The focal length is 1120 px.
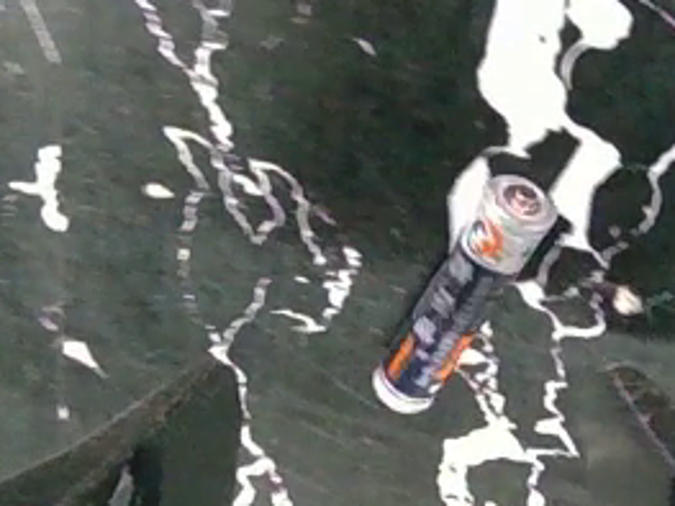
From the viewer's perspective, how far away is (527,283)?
16.0cm

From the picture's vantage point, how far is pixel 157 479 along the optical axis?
0.11 m

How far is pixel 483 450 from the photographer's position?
18.2 cm

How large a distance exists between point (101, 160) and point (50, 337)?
0.141 feet

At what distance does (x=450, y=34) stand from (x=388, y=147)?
0.066ft

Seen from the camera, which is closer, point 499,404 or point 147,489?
point 147,489

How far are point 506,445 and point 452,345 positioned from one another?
0.02 meters

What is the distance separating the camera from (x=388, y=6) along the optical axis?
142 mm

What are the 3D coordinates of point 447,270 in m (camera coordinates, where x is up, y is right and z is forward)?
(-0.003, 0.017, 0.162)

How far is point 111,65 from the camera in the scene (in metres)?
0.16

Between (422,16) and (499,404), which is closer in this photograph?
(422,16)

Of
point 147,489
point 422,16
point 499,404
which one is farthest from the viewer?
point 499,404

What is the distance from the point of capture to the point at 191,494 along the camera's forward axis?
0.11 metres

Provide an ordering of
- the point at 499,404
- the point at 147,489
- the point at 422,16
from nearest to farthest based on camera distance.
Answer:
the point at 147,489
the point at 422,16
the point at 499,404

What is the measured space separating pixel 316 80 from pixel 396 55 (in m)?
0.01

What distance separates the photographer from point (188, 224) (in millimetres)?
175

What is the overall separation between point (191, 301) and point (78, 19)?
1.94 inches

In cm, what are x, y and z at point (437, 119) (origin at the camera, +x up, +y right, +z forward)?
(1.8, 1.4, 14.9)

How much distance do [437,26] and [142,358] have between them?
86mm

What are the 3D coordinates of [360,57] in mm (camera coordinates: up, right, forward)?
(26, 3, 148)

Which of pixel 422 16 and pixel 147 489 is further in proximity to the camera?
pixel 422 16

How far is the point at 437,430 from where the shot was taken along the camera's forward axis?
18.3 cm

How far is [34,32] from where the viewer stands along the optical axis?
0.16 m
